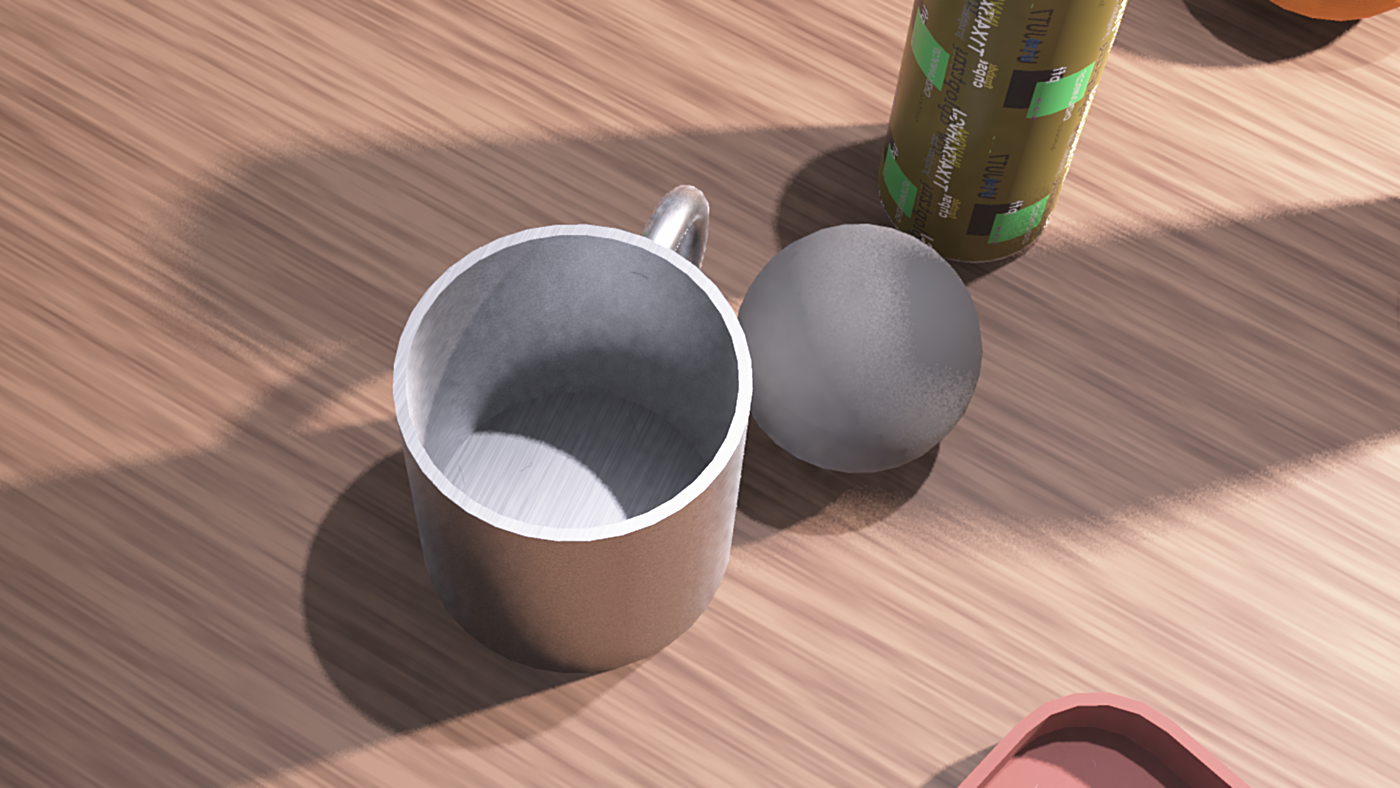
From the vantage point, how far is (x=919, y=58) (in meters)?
0.550

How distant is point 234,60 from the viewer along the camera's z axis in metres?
0.637

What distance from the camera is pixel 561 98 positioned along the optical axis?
0.636 m

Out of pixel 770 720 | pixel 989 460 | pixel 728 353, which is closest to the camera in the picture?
pixel 728 353

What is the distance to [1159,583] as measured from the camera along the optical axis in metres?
0.569

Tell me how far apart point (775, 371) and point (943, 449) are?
0.235 feet

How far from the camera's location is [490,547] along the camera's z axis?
488 mm

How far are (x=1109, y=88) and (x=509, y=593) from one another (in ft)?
0.863

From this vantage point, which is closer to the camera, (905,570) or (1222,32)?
(905,570)

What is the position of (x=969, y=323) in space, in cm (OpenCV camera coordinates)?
(7.0, -1.8, 54.4)

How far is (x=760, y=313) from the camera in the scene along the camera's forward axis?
543 mm

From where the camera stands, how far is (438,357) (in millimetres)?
523

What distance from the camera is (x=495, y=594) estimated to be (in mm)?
513

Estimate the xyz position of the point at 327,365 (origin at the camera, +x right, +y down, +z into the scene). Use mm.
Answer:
(-105, -8, 590)

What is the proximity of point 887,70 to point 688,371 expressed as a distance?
0.149 meters

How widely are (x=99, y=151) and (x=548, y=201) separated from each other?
134 millimetres

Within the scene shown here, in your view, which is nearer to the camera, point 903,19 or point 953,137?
point 953,137
